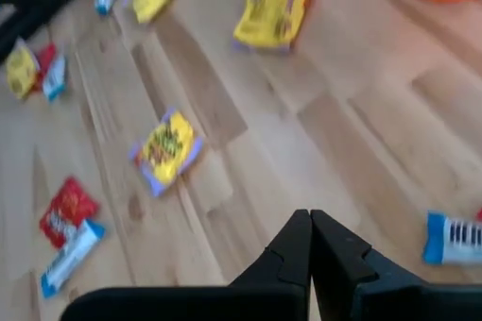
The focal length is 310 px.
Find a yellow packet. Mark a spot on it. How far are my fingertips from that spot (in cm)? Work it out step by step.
Where the fingertips would meet: at (313, 222), depth: about 10.9 cm
Yellow packet: at (23, 64), depth: about 48.4 cm
Ahead = object depth - fingertip depth = 48.4 - 10.9 = 37.5 cm
Right of the fingertips: about -42.6 cm
Down from the fingertips: about -18.7 cm
Distance = sqrt(ahead^2 + right^2 + down^2) = sqrt(37.5^2 + (-42.6)^2 + (-18.7)^2) = 59.8 cm
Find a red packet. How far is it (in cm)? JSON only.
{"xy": [73, 207], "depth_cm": 34.9}
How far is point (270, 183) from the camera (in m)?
0.277
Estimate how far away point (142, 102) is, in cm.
37.8
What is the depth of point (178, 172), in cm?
31.5
